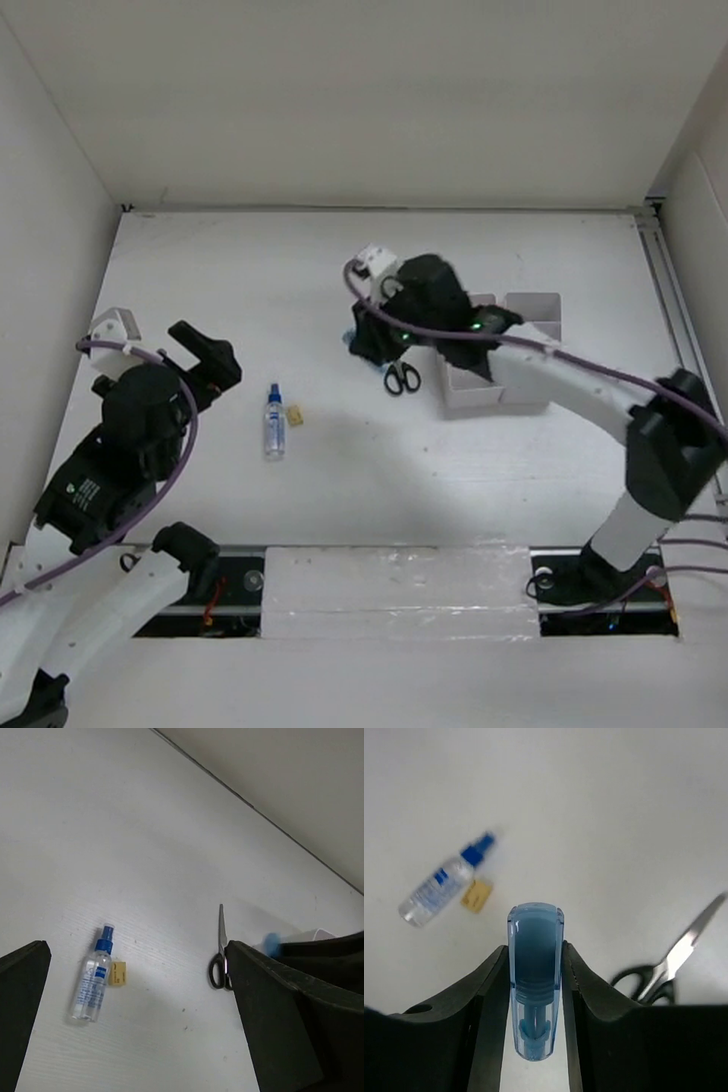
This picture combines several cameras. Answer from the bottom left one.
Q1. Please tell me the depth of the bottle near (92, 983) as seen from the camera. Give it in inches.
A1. That's 14.6 inches.

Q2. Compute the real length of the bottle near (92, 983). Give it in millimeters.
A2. It's about 126 millimeters long.

